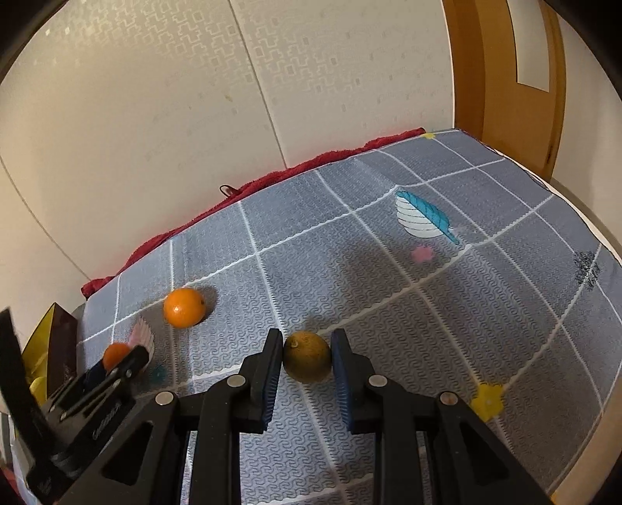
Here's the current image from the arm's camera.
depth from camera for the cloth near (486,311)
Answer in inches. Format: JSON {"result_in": 5.3}
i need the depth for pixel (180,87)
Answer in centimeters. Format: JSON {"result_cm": 19.5}
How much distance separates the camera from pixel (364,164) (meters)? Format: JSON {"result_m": 0.281}
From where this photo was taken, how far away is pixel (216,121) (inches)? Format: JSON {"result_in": 9.7}
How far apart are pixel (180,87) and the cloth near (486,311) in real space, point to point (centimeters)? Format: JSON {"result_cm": 38.4}
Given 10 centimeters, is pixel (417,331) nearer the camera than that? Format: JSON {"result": false}
